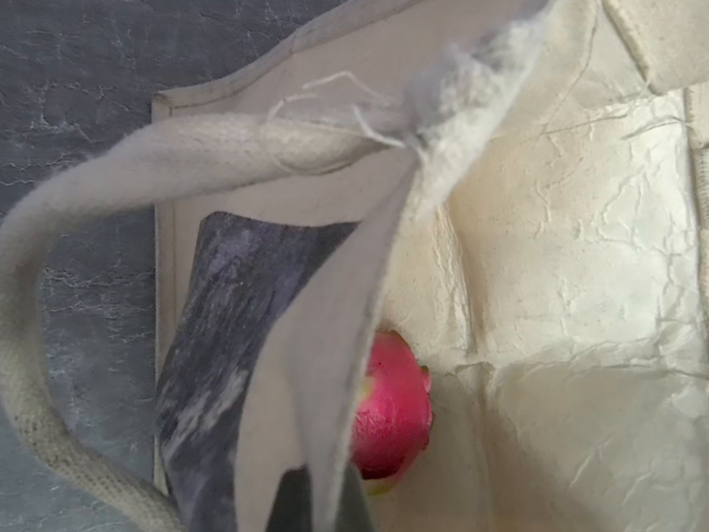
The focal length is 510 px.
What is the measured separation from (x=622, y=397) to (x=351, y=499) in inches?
10.25

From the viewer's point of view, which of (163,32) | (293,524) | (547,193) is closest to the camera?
(293,524)

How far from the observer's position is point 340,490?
0.088m

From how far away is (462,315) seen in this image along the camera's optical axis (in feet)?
1.146

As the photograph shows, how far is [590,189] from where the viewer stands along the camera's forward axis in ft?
0.897

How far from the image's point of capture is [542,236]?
30.0 cm

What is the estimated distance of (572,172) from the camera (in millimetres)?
274

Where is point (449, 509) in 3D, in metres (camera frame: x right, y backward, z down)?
(0.056, -0.339, 0.138)

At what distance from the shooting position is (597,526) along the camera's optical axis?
0.294 metres

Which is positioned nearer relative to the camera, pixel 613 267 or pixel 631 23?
pixel 631 23

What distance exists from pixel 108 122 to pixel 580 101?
27.5 centimetres

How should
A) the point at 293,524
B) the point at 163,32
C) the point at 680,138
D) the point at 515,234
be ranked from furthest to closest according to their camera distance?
the point at 163,32 > the point at 515,234 > the point at 680,138 > the point at 293,524

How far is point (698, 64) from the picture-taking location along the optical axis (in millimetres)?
217

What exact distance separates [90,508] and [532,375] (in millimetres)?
267

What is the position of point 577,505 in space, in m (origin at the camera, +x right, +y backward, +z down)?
(0.117, -0.302, 0.118)

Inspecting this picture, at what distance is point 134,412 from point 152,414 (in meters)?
0.011

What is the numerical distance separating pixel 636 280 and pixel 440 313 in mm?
114

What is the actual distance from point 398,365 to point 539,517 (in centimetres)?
11.4

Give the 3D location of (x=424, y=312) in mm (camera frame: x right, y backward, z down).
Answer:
(45, -351, 27)

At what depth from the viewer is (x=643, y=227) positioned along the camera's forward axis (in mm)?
272

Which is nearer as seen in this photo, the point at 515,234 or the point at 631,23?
the point at 631,23

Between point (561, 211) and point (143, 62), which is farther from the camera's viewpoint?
point (143, 62)

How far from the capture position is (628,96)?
243 mm
